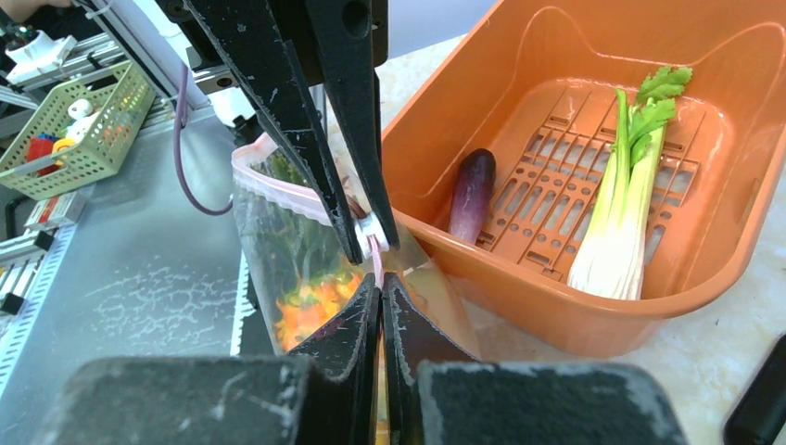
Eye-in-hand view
[request] To come at the eggplant from its side facing away from the gripper, should you approach it from its right or left, in the camera's view?
[reply] right
[request] Suppose the picture is rotated 270 degrees clockwise. Is the orange tub at <556, 316> then in the top or bottom half?
[reply] top
